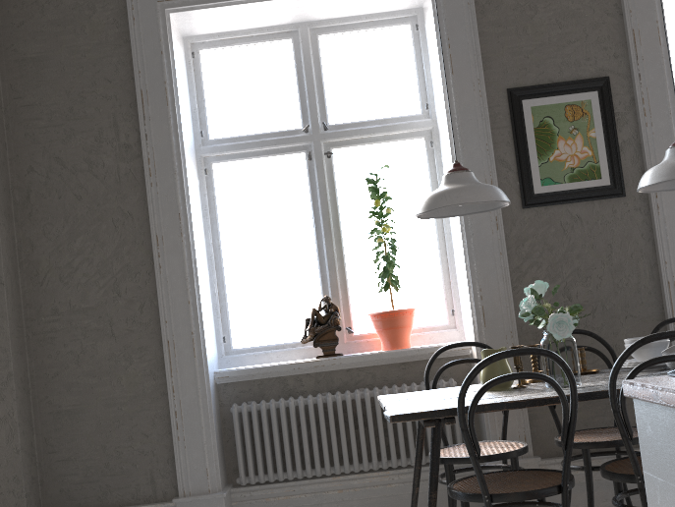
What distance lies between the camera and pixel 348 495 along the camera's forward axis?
448 cm

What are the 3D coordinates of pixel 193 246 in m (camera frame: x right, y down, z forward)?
(-0.73, -0.04, 4.41)

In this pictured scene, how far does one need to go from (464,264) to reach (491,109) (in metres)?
0.80

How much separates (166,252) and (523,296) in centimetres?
181

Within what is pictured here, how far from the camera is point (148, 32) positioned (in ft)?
14.7

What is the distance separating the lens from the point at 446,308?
477cm

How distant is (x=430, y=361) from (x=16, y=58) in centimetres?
262

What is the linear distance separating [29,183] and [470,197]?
7.80 ft

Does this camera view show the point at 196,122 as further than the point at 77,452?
Yes

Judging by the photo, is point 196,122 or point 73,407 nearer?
point 73,407

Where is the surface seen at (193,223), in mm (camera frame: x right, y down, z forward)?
(-738, -152, 4437)

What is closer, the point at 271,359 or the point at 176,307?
the point at 176,307

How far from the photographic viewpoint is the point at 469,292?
4.38m

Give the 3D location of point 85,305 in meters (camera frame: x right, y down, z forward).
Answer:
(-1.28, 0.26, 4.39)

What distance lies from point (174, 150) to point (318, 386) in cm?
143

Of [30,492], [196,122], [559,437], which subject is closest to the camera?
[559,437]

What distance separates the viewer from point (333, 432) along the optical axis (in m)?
4.43

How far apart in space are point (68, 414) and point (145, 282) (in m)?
0.77

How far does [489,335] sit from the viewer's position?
14.2 feet

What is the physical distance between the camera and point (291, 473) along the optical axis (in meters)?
4.42

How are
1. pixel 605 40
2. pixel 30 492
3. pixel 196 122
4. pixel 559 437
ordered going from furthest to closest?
pixel 196 122 → pixel 605 40 → pixel 30 492 → pixel 559 437

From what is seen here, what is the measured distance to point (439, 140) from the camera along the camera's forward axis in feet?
15.8

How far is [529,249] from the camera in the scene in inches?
173
